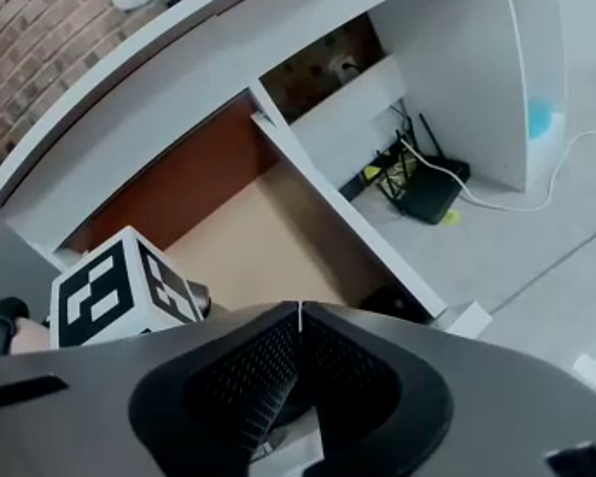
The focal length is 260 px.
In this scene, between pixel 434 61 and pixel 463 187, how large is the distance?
1.312 feet

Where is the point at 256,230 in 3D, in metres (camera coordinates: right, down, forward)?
(-0.054, -0.009, 0.346)

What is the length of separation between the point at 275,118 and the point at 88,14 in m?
0.70

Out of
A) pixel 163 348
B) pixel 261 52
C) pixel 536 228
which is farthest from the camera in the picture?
pixel 536 228

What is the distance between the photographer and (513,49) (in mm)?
339

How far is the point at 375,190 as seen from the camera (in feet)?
3.08

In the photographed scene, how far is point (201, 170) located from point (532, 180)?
872 millimetres

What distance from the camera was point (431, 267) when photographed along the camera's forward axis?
67.7cm

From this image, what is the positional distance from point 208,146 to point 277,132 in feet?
0.27

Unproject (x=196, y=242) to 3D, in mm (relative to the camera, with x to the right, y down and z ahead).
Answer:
(-143, 9, 365)

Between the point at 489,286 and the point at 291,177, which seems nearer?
the point at 291,177

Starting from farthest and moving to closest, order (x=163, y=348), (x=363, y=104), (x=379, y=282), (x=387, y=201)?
1. (x=387, y=201)
2. (x=363, y=104)
3. (x=379, y=282)
4. (x=163, y=348)

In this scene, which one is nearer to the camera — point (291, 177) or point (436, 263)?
point (291, 177)

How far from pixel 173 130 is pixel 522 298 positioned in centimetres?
73.1

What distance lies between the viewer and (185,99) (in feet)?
0.71

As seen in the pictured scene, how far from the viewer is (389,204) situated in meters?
0.87

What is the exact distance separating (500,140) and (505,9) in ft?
1.15

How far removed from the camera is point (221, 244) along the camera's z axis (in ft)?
1.16

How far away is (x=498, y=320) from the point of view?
510 mm

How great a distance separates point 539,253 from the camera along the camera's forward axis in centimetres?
51.7

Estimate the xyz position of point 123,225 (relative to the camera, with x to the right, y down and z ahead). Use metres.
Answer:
(-0.216, -0.007, 0.298)

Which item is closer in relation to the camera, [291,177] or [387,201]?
[291,177]

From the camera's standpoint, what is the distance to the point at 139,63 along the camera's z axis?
0.17 metres
